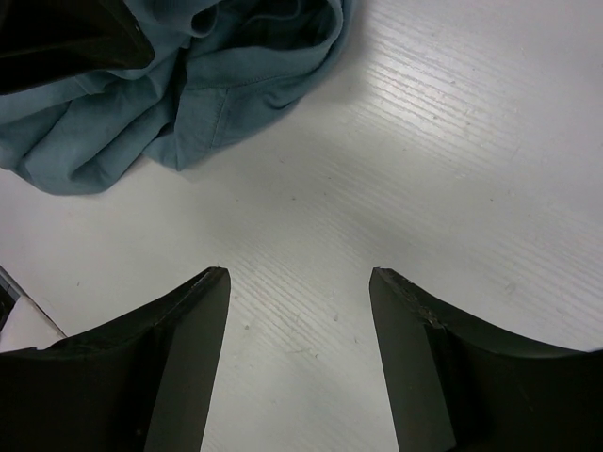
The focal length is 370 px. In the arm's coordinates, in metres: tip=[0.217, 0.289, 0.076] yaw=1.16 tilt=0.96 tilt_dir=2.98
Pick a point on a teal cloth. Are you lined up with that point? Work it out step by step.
Teal cloth: at (236, 61)
Where the gripper would land, going straight down: (343, 266)
Offset right in the image ≈ -0.054 m
Offset up in the image ≈ 0.121 m
Image right, in the arm's axes = (cos(yaw), sin(yaw)) = (cos(1.16), sin(1.16)) = (0.399, 0.917)
Image up, in the arm's axes = (-sin(yaw), cos(yaw)) = (-0.917, 0.399)
Move = offset right * image right + offset up * image up = -0.054 * (0.399, 0.917) + 0.121 * (-0.917, 0.399) = (-0.133, -0.001) m
Goal = tip + move = (0.217, 0.289) + (-0.133, -0.001) = (0.084, 0.288) m
Length of the move = sqrt((-0.133)^2 + (-0.001)^2) = 0.133 m
Lined up (within 0.02 m)? 0.133 >= 0.02, so no
